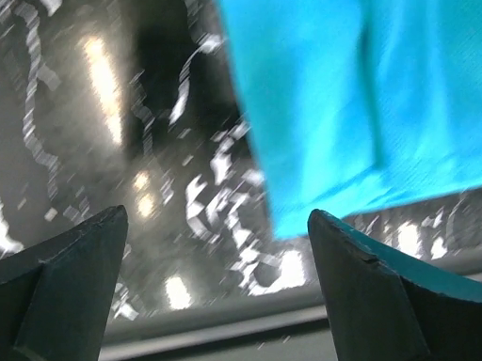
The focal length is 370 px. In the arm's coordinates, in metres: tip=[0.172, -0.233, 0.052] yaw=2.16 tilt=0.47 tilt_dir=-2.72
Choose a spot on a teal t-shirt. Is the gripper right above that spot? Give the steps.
Teal t-shirt: pixel (372, 67)
Going straight down, the gripper lands at: (211, 177)
Offset right in the image: about 0.066 m
Offset up in the image: about 0.058 m
Image right, in the arm's axes = (cos(yaw), sin(yaw)) = (cos(2.16), sin(2.16)) = (-0.556, 0.831)
Image up, in the arm's axes = (-sin(yaw), cos(yaw)) = (-0.831, -0.556)
Move = offset right * image right + offset up * image up = 0.066 * (-0.556, 0.831) + 0.058 * (-0.831, -0.556) = (-0.085, 0.023) m
Goal = tip + move = (0.172, -0.233) + (-0.085, 0.023) = (0.087, -0.210) m
Length of the move = sqrt((-0.085)^2 + 0.023^2) = 0.088 m
Lined up (within 0.02 m)? 0.088 >= 0.02, so no
